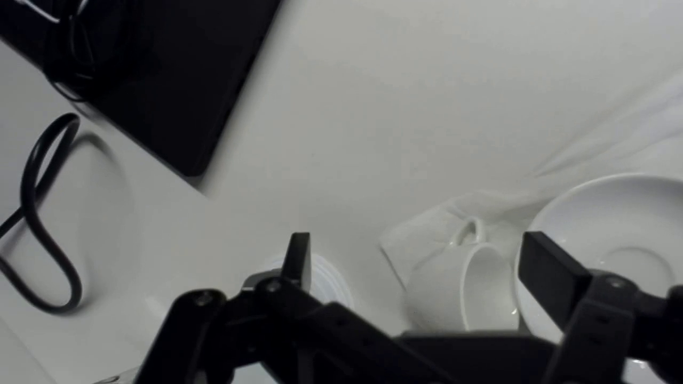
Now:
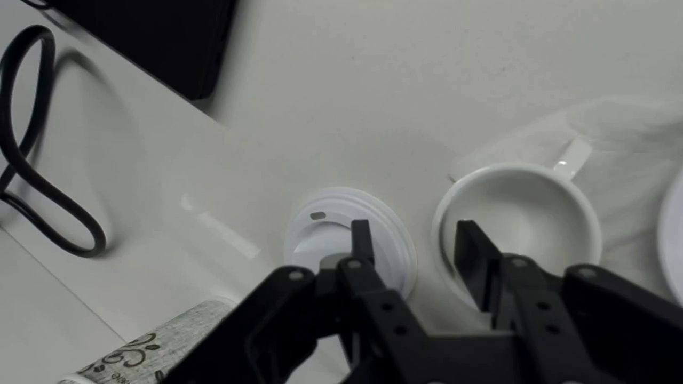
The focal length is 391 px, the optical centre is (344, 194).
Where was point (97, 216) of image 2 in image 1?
[80, 270]
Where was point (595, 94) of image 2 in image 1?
[471, 188]
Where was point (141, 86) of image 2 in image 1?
[145, 164]
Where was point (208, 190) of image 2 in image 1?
[187, 251]
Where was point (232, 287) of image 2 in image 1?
hidden
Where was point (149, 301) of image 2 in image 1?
[109, 361]
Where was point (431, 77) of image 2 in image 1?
[366, 170]
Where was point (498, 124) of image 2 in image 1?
[411, 206]
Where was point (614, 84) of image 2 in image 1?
[481, 182]
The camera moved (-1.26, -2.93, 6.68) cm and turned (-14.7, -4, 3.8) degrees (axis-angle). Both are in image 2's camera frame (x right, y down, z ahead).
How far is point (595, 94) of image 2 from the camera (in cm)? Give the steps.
Same point in image 1: (471, 188)
Lens distortion: small
With the camera's turn undone = (471, 188) rotated by (14.7, 4, -3.8) degrees = (504, 73)
Shift in x = 504 − 595 = -91 px
Pixels from centre = 504 − 344 = 160 px
Depth = (focal length × move right − pixels from centre × move ahead) / shift = (391 × (-1.26) − 160 × 6.68) / (-91) = (-492.66 − 1068.8) / (-91) = -1561.46 / (-91) = 17.2 cm
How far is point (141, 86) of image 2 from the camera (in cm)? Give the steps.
Same point in image 1: (145, 164)
Lens distortion: small
With the camera's turn undone = (145, 164) rotated by (14.7, 4, -3.8) degrees = (165, 75)
Shift in x = 165 − 141 = 24 px
Pixels from centre = 165 − 344 = -179 px
Depth = (focal length × move right − pixels from centre × move ahead) / shift = (391 × (-1.26) − (-179) × 6.68) / 24 = (-492.66 − (-1195.72)) / 24 = 703.06 / 24 = 29.3 cm
